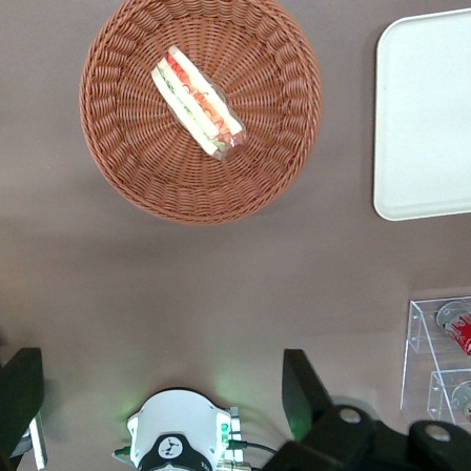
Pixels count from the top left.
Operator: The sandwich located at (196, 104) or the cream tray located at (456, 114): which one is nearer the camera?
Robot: The sandwich.
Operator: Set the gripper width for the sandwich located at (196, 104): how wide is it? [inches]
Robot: 2.0 inches.
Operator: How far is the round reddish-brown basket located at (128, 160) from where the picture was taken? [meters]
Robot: 0.552 meters.
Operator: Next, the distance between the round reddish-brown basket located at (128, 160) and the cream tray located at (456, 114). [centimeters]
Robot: 44.0 centimeters.
